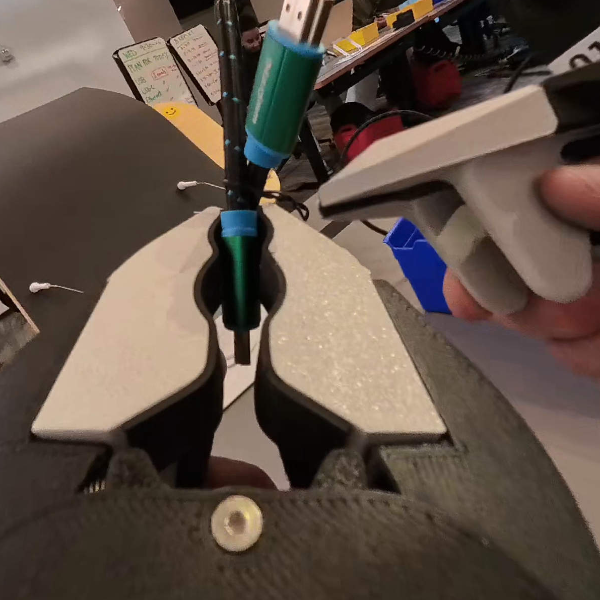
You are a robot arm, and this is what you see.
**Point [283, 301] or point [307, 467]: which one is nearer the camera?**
Point [283, 301]

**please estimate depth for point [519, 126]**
About 11.1 cm

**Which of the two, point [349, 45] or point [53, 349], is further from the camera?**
Point [349, 45]

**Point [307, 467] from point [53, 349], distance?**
About 33.8 cm

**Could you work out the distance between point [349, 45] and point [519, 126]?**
About 301.2 cm

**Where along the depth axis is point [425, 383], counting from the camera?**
About 7.7 cm

